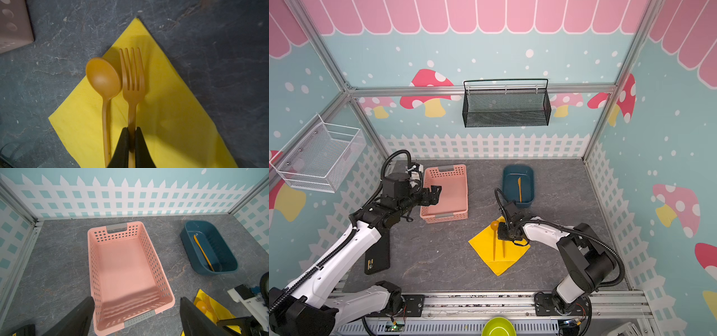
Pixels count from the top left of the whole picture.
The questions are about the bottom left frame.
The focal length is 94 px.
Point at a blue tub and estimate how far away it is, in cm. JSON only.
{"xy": [183, 236], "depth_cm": 44.2}
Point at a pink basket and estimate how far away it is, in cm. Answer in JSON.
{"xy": [151, 255], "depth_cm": 34.6}
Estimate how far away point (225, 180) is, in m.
0.480
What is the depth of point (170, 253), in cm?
42.8
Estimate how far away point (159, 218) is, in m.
0.528
